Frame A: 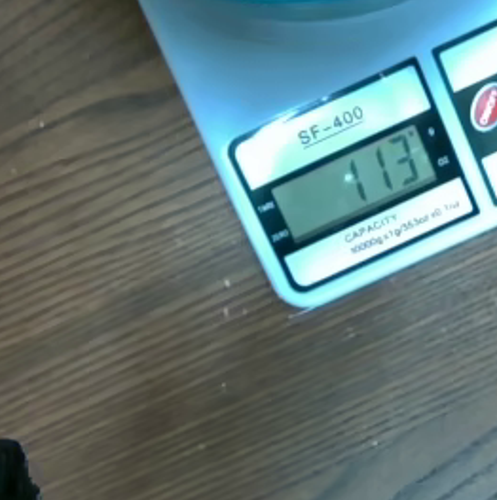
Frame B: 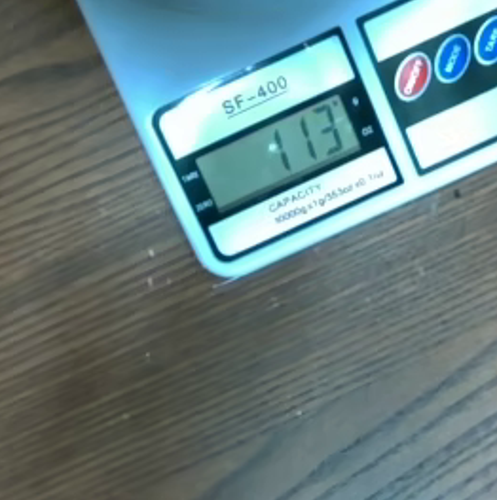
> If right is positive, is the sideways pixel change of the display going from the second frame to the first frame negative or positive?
positive
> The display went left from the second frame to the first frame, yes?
no
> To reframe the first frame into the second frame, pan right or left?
right
